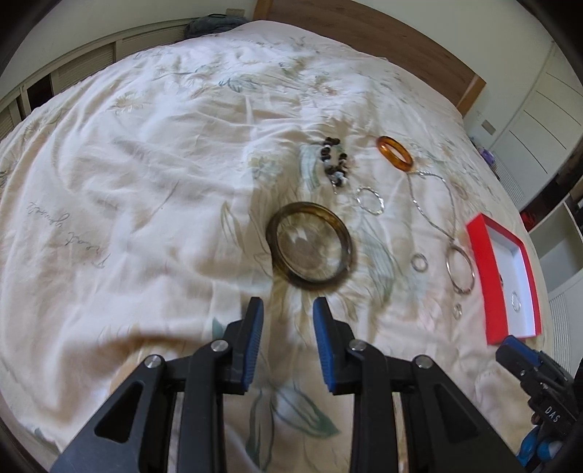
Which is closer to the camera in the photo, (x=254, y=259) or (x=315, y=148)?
(x=254, y=259)

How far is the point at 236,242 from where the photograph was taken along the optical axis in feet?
0.470

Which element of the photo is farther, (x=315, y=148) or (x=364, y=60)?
(x=364, y=60)

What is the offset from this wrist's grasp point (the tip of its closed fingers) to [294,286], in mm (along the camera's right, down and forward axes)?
(5, -4, 35)

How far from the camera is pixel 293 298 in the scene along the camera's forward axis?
0.160 meters

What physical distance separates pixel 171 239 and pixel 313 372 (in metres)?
0.130

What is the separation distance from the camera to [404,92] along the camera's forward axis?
788 mm

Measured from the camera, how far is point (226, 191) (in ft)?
0.512

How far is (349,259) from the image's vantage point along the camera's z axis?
190mm

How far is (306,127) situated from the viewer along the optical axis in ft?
0.820

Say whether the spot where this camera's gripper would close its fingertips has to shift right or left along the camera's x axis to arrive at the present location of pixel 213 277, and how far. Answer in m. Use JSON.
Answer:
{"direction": "left", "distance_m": 0.044}

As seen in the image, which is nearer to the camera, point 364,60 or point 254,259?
point 254,259

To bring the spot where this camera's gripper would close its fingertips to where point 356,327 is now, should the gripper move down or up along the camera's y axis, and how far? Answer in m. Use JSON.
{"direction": "down", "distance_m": 0.029}

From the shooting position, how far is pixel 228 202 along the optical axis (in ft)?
0.496

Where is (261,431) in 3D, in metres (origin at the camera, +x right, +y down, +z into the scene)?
(-0.015, 0.104, 0.092)

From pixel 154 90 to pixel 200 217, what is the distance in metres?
0.295

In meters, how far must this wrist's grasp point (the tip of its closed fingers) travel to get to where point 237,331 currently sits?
0.045

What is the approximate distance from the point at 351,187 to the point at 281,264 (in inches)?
5.39

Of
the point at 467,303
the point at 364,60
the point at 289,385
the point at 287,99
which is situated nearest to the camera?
the point at 289,385

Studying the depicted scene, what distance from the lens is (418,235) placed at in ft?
0.778

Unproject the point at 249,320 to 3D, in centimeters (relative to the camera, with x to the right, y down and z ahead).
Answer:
(-1.8, 3.5, 9.9)

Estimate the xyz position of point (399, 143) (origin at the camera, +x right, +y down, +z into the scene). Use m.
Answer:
(0.200, -0.183, 0.339)

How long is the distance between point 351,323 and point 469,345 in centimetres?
17.7

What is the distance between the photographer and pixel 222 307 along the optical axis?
0.116 metres

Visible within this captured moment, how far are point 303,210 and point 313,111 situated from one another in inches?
7.70

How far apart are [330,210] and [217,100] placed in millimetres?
201

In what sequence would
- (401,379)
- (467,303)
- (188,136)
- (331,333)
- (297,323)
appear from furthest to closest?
1. (467,303)
2. (188,136)
3. (297,323)
4. (331,333)
5. (401,379)
